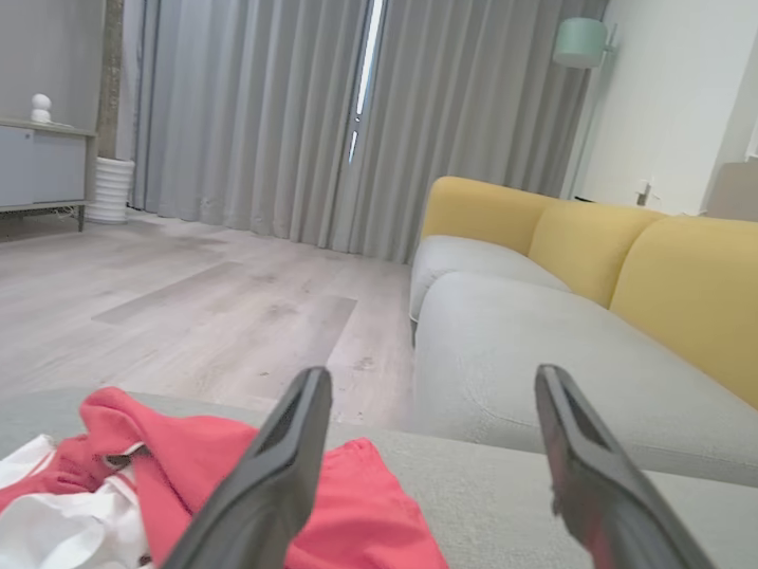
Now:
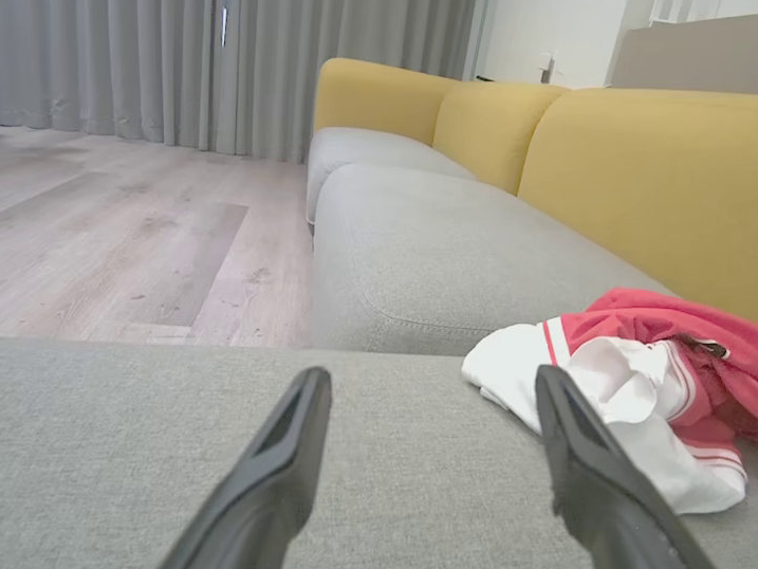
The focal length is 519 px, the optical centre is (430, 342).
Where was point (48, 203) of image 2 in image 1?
[193, 286]
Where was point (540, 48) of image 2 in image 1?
[637, 173]
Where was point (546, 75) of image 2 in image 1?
[642, 199]
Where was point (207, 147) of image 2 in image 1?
[325, 245]
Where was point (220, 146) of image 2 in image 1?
[336, 245]
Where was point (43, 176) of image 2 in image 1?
[191, 262]
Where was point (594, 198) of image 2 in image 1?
[687, 318]
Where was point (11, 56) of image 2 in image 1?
[177, 162]
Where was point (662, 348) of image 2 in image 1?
moved
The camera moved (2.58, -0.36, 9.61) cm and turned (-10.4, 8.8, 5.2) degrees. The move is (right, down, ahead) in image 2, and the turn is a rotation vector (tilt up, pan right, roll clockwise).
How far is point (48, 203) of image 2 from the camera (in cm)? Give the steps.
Match in image 1: (193, 286)
Lens distortion: too large to triangulate
Estimated depth ≈ 175.1 cm
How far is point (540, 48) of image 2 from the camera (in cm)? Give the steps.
Match in image 1: (637, 173)
Lens distortion: small
With the camera's turn undone = (637, 173) rotated by (10.4, -8.8, -5.2) degrees = (541, 56)
Parallax in y = 56 - 48 = 8 px, too small to triangulate
Estimated depth ≈ 225.6 cm
